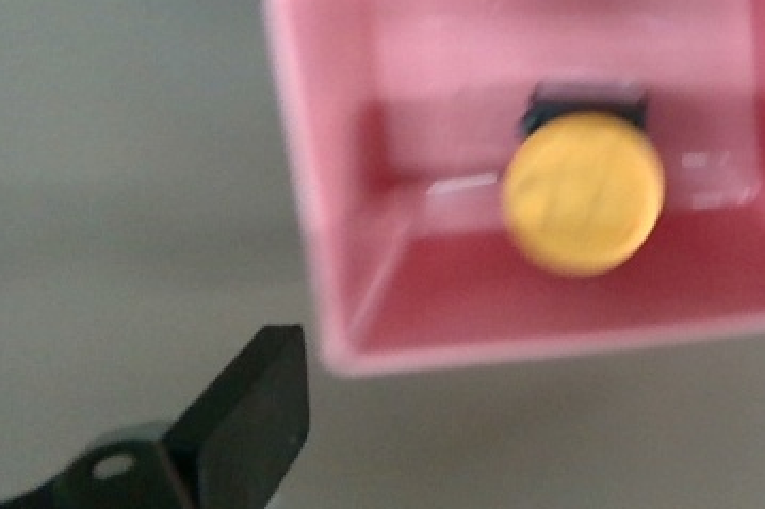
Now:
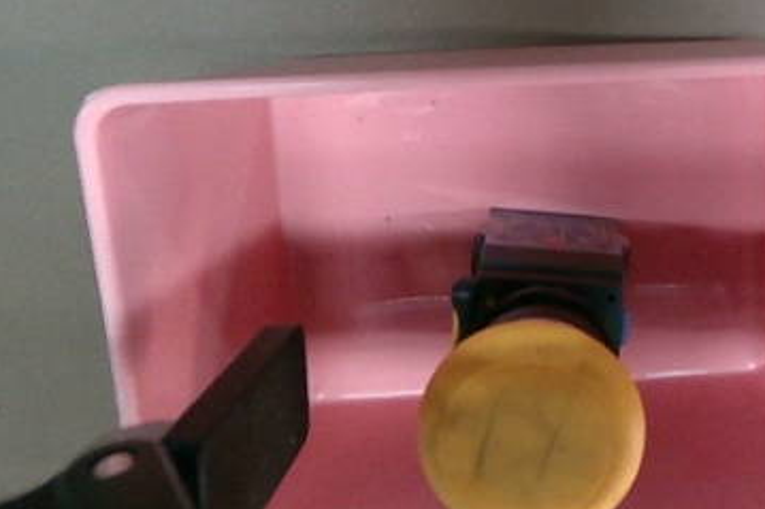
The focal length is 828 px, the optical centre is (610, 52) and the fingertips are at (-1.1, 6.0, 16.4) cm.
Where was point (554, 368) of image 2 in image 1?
[599, 141]
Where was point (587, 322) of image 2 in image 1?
[619, 115]
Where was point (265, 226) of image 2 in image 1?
[376, 99]
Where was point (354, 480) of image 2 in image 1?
[453, 278]
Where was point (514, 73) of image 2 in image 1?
out of view
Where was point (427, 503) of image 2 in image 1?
[507, 287]
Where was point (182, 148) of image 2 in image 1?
[330, 19]
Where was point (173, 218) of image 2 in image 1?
[328, 72]
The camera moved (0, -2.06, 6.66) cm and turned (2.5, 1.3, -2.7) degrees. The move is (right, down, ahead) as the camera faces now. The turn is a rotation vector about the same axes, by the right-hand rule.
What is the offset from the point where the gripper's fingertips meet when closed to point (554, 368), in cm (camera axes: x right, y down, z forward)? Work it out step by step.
In image 1: (599, 141)
Lens distortion: small
Corrected for the turn = (599, 141) rotated by (-2.5, -1.3, 2.7) degrees = (575, 177)
Disparity in y = 177 - 368 = -191 px
Pixels from centre = 177 - 52 = 125 px
Depth = (focal length * move down - pixels from centre * move ahead) / disparity = (828 * (-2.06) - 125 * 6.66) / (-191) = (-1705.68 - 832.5) / (-191) = -2538.18 / (-191) = 13.3 cm
Right of the camera = (x - centre x) * depth / focal length = (554 - 610) * 13.3 / 828 = -0.9 cm
Down from the camera = (y - centre y) * depth / focal length = (368 - 52) * 13.3 / 828 = 5.1 cm
Offset = (right, down, depth) - fingertips = (-0.9, 5.1, 13.3) - (-1.1, 6.0, 16.4) = (0.2, -0.9, -3.1) cm
Between the fingers? maybe
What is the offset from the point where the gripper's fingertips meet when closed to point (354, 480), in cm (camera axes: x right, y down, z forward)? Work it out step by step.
In image 1: (453, 278)
Lens distortion: small
Corrected for the turn = (453, 278) rotated by (-2.5, -1.3, 2.7) degrees = (420, 310)
Disparity in y = 310 - 480 = -170 px
Pixels from centre = 310 - 52 = 258 px
Depth = (focal length * move down - pixels from centre * move ahead) / disparity = (828 * (-2.06) - 258 * 6.66) / (-170) = (-1705.68 - 1718.28) / (-170) = -3423.96 / (-170) = 20.1 cm
Right of the camera: about -6.3 cm
Down from the camera: about 10.5 cm
Offset = (right, down, depth) - fingertips = (-6.3, 10.5, 20.1) - (-1.1, 6.0, 16.4) = (-5.2, 4.5, 3.7) cm
Between the fingers? no
